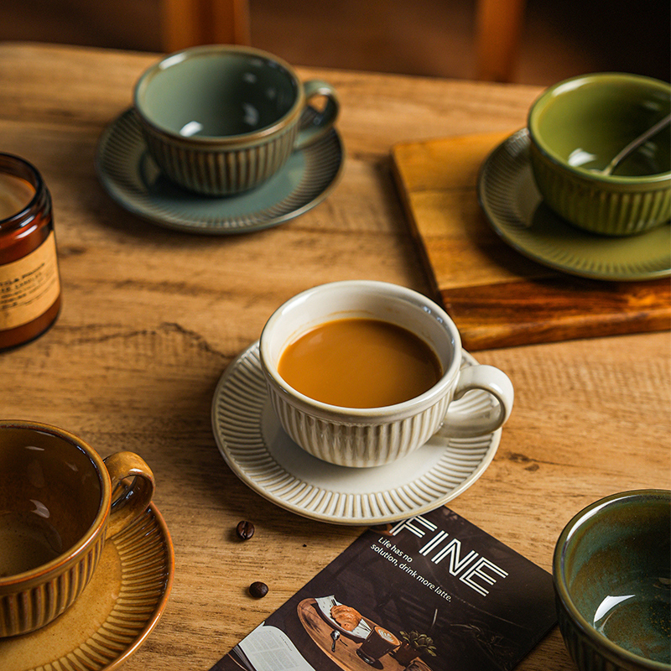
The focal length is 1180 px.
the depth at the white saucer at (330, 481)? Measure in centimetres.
57
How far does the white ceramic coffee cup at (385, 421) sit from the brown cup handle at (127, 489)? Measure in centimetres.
12
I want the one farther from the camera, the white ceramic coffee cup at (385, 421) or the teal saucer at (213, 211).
teal saucer
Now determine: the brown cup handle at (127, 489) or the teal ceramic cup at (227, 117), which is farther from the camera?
teal ceramic cup
